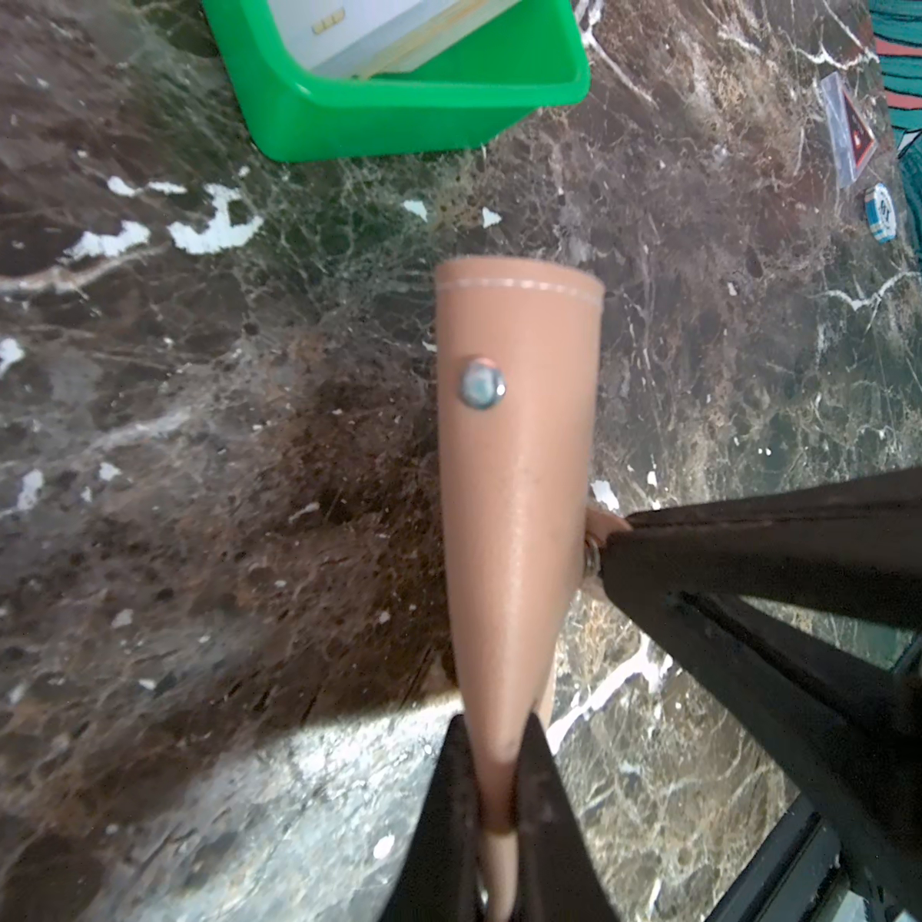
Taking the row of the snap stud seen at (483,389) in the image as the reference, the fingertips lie below it.
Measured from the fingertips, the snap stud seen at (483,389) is 63 millimetres away.
